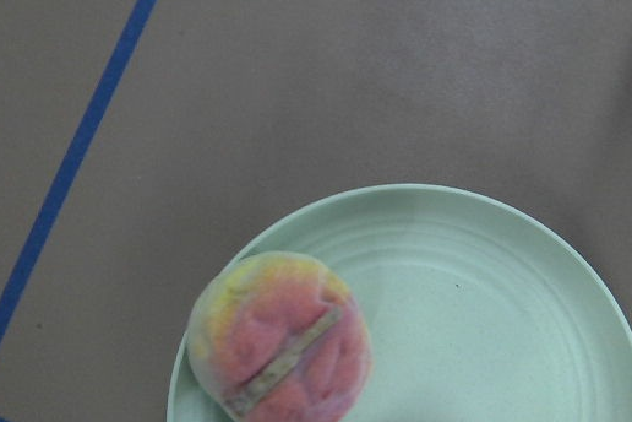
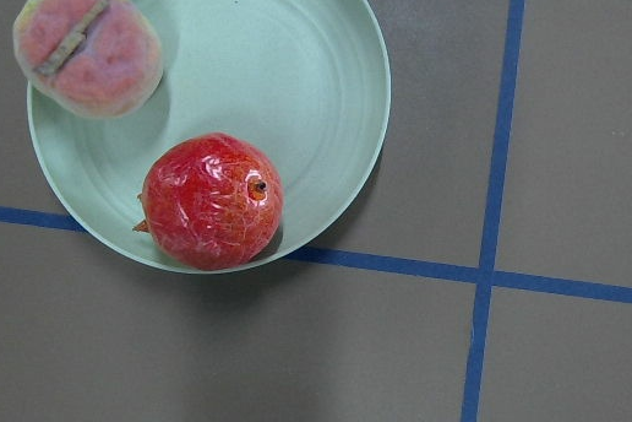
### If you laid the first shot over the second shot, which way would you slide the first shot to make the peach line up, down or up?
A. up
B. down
A.

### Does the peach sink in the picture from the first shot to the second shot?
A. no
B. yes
A.

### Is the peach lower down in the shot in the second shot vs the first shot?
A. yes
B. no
B.

